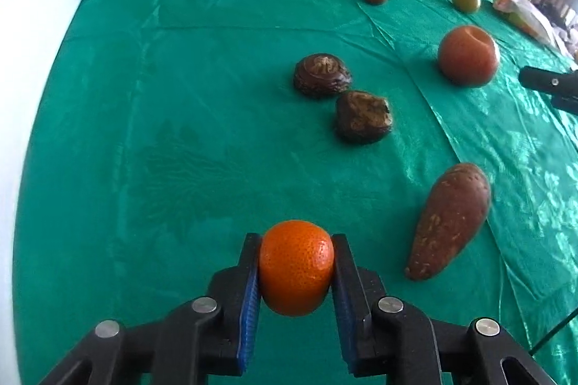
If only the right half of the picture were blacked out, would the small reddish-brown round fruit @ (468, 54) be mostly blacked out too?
Yes
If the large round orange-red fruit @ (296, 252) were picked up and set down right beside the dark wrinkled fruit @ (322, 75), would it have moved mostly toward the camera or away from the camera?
Away from the camera
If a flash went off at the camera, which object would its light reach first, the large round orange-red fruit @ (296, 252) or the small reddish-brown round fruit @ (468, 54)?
The large round orange-red fruit
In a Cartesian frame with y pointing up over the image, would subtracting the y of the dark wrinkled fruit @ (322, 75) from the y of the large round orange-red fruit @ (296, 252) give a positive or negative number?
Negative
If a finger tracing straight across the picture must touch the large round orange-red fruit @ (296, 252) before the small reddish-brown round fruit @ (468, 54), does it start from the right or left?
Left
